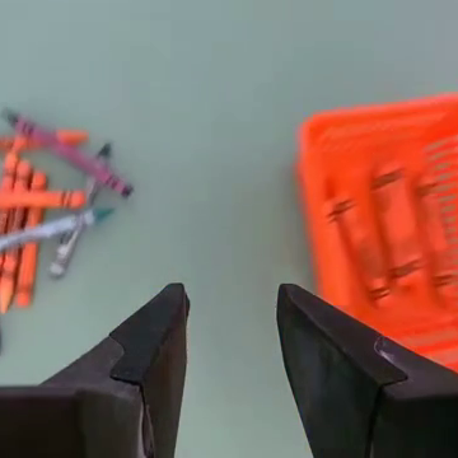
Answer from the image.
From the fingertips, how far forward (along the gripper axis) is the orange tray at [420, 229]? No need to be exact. Around 16 cm forward.
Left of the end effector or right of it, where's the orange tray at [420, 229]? Right, I think.
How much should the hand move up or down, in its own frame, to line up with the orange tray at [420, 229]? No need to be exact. Move the gripper 3 cm down.
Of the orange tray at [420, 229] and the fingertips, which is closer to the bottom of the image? The fingertips are closer to the bottom edge than the orange tray at [420, 229].
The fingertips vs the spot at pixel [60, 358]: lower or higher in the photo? In the photo, the fingertips appear higher than the spot at pixel [60, 358].
